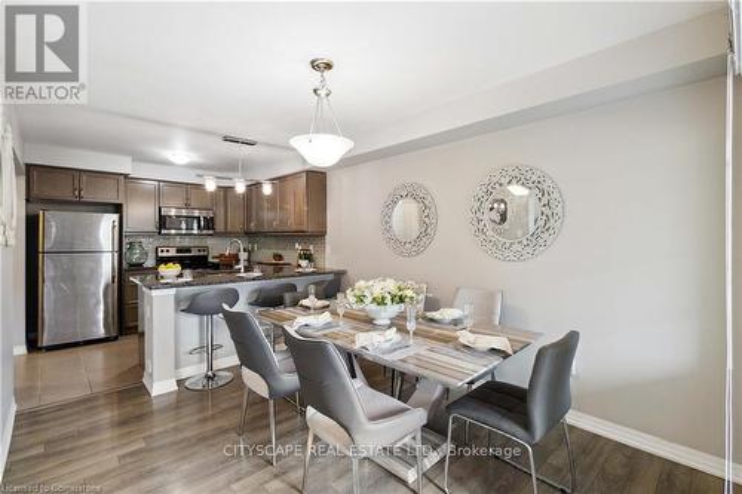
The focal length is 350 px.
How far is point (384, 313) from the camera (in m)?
2.396
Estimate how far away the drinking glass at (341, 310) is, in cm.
254.7
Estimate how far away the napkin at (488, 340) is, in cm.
192.5
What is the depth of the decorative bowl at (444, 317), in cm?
253.4
